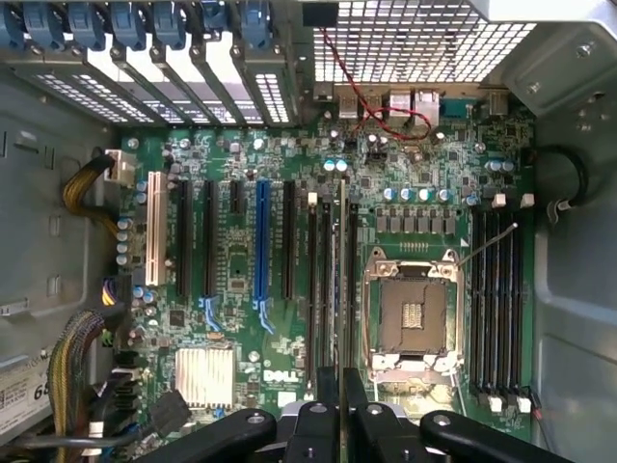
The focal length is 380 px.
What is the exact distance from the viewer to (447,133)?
0.29 m

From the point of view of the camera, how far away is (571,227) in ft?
0.82

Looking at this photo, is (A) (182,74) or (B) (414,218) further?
(B) (414,218)

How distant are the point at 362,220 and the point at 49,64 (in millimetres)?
217

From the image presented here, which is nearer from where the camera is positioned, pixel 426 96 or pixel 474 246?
pixel 426 96

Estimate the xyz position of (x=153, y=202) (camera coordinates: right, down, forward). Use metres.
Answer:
(-0.116, -0.026, 0.285)

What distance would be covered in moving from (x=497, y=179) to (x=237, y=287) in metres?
0.22

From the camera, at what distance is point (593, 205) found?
9.03 inches

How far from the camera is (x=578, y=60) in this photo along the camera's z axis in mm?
181

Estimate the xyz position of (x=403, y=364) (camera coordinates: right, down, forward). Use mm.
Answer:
(72, 97, 286)

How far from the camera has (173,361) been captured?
298 millimetres

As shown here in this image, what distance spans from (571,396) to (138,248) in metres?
0.33

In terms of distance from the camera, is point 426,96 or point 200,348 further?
point 200,348

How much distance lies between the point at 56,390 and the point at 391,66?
278 mm

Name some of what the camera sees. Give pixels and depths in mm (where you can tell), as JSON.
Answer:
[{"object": "CPU socket", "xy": [412, 313], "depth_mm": 290}, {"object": "ram", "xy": [344, 279]}]

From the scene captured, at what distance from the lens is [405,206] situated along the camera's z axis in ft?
0.96

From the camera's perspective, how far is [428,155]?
11.50 inches

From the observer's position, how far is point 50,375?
0.708 feet
